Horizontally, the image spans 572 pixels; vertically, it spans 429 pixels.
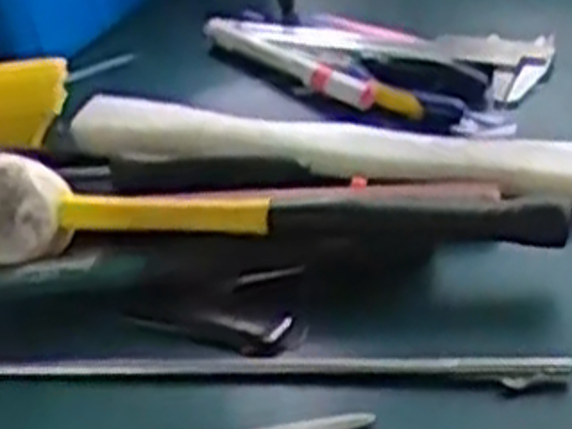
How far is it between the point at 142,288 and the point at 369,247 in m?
0.11

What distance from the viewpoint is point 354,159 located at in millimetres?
657

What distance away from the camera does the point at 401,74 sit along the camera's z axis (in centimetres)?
74.6

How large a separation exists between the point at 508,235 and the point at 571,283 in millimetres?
42

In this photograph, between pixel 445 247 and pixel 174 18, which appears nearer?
pixel 445 247

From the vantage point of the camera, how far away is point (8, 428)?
0.55 metres

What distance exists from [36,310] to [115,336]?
38 millimetres

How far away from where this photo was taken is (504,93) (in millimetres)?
733

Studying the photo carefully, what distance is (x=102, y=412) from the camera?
54.8cm

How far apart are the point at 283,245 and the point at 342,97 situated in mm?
183

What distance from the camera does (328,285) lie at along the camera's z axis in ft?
1.88

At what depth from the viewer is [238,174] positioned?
659mm

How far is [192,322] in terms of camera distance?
1.896 feet

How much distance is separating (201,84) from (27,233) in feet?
0.86

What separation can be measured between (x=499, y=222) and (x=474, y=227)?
0.042ft

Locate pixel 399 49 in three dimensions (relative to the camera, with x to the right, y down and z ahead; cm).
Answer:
(7.2, -10.5, 77.3)

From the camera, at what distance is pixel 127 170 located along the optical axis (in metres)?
0.67

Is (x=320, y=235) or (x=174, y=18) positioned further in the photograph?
(x=174, y=18)

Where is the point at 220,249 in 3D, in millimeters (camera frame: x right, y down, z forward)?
(-30, 17, 587)

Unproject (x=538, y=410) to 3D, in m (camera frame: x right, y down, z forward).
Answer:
(0.109, 0.084, 0.512)
